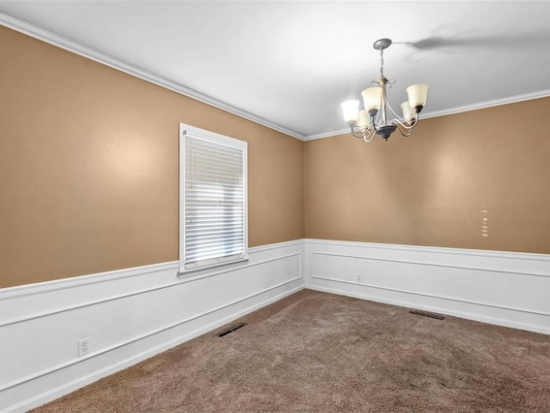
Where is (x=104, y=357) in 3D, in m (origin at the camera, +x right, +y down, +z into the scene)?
(-1.45, 1.29, 2.56)

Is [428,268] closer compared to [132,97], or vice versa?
[132,97]

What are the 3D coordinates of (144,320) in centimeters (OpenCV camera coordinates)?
(-124, 109, 286)

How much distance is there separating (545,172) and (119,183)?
180 inches

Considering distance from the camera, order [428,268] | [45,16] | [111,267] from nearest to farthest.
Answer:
[45,16] → [111,267] → [428,268]

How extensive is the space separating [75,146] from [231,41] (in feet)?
4.99

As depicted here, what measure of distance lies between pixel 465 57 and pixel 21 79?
3547mm

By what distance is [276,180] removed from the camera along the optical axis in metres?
4.62

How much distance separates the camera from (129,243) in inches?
109

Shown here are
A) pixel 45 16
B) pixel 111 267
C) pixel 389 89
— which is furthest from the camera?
pixel 389 89

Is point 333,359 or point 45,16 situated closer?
point 45,16

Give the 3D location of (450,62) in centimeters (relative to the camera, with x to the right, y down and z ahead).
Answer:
(162, -132, 260)

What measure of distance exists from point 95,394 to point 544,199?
486 centimetres

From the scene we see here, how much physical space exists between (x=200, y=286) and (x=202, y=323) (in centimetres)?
43

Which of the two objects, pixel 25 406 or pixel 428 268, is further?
pixel 428 268

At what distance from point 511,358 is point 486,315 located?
95cm

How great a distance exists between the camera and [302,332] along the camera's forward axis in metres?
3.37

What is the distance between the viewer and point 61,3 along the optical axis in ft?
6.44

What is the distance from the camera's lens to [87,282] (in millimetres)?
2474

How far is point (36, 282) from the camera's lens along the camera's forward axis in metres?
2.23

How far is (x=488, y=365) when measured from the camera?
257 centimetres

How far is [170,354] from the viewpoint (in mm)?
2918

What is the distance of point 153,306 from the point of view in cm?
294
